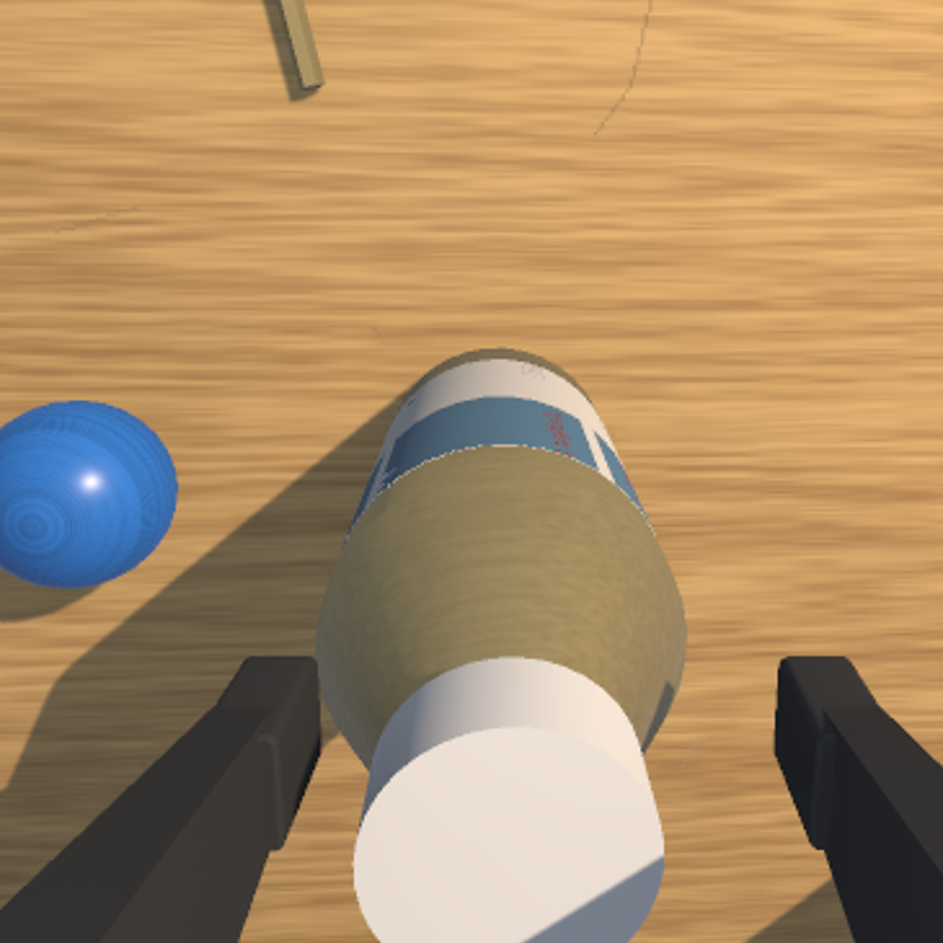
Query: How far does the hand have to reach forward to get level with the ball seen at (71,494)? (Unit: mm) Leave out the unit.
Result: 74
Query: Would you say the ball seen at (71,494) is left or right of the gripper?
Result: left
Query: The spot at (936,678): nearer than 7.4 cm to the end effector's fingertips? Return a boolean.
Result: False
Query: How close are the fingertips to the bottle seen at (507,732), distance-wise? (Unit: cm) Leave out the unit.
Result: 2.4
